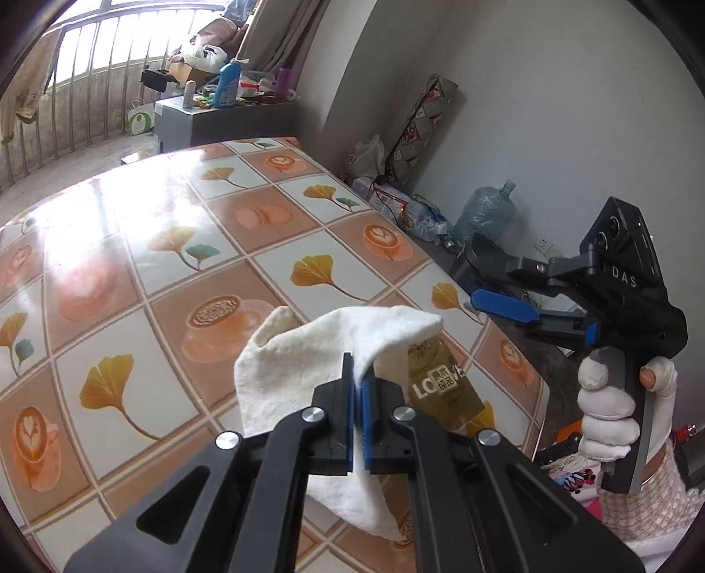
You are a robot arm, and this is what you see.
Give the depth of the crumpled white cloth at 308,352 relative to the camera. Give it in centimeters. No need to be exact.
14 centimeters

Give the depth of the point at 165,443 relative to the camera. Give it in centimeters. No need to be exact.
11 centimeters

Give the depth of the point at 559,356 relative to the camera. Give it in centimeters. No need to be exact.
116 centimeters

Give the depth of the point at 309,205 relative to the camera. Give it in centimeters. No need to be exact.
30 centimeters

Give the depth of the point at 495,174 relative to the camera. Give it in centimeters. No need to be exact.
125 centimeters

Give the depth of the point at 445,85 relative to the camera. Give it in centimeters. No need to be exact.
102 centimeters

